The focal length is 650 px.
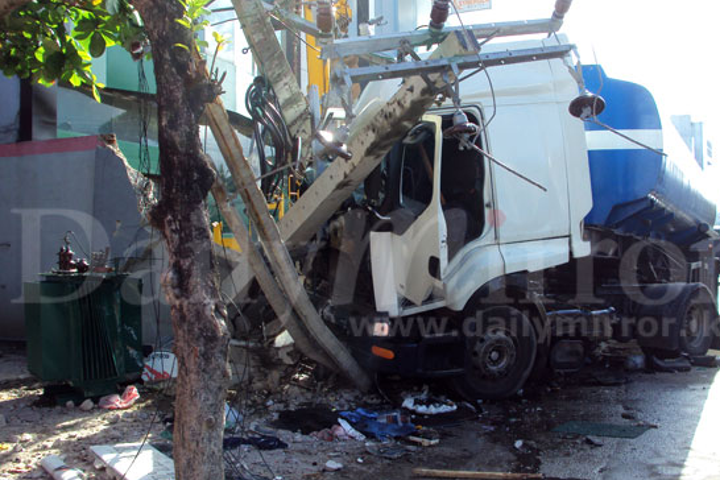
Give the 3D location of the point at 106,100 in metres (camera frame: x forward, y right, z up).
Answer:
(10.59, -4.07, 2.23)

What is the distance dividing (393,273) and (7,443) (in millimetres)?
3288

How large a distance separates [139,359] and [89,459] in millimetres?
1974

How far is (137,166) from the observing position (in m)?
10.2

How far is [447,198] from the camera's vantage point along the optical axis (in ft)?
21.2

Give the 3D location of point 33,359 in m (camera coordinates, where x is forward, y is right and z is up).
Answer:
(6.18, -3.05, -1.12)

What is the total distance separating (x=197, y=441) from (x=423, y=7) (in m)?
18.6

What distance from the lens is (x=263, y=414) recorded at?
5791 mm

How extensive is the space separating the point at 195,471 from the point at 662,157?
6.45m

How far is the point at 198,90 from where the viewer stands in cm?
298

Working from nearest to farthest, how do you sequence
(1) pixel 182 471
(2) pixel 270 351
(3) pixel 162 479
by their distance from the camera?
(1) pixel 182 471
(3) pixel 162 479
(2) pixel 270 351

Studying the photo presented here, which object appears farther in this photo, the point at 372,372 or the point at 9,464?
the point at 372,372

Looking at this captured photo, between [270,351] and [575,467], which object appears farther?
[270,351]

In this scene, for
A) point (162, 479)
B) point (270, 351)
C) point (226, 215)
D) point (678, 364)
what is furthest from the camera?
point (678, 364)

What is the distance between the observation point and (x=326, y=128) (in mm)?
5161

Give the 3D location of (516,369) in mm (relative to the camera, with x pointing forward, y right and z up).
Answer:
(6340, 1523, -1266)

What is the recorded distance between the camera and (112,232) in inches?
365

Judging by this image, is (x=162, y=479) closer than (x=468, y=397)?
Yes

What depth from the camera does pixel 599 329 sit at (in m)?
7.14

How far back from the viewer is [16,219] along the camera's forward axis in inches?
377

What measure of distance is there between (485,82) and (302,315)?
2.87 meters

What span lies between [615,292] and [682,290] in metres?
1.13

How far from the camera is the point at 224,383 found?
2.92 m
